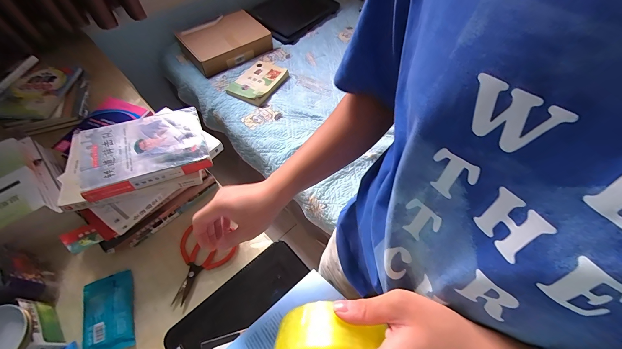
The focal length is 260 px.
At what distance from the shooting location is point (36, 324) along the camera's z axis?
42.0 cm

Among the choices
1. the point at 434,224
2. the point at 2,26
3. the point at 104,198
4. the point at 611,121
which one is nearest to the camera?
the point at 611,121

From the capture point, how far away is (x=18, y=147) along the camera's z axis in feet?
1.927

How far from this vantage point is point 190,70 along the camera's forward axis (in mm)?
1182

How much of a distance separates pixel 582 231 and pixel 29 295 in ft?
2.343

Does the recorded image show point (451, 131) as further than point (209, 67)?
No

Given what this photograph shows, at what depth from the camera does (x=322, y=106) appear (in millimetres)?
1080

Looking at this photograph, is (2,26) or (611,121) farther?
(2,26)

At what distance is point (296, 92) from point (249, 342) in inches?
37.15

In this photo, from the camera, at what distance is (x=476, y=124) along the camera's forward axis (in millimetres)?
169

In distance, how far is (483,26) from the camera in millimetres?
156

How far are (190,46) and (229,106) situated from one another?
1.418 feet

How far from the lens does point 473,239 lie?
0.193 metres

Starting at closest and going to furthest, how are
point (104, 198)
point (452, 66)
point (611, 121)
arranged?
point (611, 121)
point (452, 66)
point (104, 198)

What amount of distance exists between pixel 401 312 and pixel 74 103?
96.1cm

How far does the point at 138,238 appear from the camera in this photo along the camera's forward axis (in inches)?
21.19

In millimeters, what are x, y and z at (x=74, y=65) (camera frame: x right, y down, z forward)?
(-686, -316, 770)

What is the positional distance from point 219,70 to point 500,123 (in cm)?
122.4

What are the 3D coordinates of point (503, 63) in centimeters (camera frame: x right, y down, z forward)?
(10.8, -6.2, 14.9)

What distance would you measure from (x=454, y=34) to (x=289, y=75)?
1.073 metres

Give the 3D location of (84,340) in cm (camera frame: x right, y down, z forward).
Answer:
(-37.8, 27.8, 44.2)

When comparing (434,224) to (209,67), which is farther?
(209,67)

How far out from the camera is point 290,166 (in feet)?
1.240
